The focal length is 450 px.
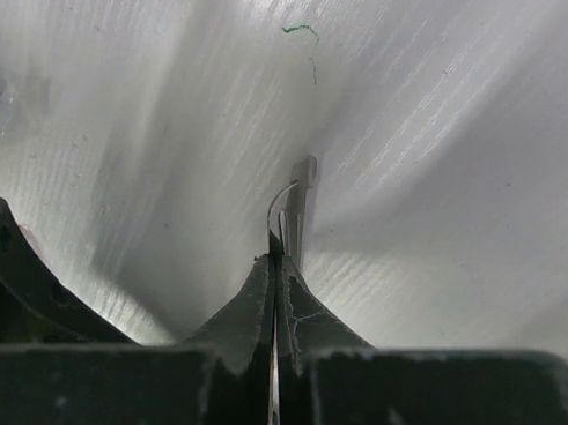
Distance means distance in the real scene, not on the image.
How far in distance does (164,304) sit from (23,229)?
0.240 feet

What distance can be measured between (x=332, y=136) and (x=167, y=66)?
0.188 ft

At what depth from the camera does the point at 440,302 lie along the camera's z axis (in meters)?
0.148

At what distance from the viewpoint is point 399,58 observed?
0.396ft

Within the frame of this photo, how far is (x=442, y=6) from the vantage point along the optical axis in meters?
0.112

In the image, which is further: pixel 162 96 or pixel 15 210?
pixel 15 210

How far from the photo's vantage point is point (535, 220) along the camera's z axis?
5.02 inches

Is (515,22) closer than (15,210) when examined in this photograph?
Yes

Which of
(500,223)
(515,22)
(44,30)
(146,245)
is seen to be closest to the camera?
(515,22)

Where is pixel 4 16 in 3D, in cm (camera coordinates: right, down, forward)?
(-9.7, -6.8, 15.5)

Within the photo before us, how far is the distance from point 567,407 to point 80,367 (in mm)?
36

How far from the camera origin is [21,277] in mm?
126

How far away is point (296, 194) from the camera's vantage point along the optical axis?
0.147 m

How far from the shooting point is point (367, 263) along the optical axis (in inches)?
5.94

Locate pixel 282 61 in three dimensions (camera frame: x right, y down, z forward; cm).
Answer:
(0.0, -4.4, 13.1)

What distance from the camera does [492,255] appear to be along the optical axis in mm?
136

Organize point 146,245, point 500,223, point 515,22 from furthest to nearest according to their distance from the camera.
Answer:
point 146,245, point 500,223, point 515,22

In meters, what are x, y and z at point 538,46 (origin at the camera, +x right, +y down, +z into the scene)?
(0.062, -0.041, 0.110)

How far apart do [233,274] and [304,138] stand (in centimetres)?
6.2

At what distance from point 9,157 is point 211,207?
0.299 ft

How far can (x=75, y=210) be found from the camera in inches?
7.23

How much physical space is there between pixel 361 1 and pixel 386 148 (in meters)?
0.040

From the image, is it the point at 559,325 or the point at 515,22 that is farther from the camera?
the point at 559,325
